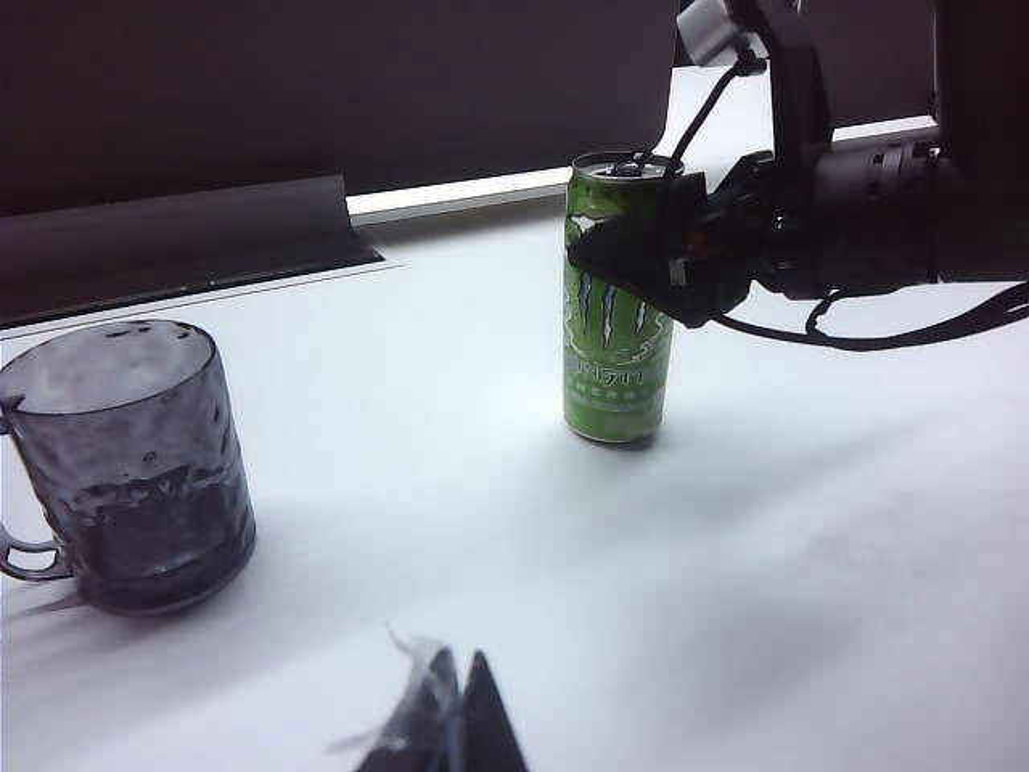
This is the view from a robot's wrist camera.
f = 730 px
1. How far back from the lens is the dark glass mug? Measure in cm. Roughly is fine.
26 centimeters
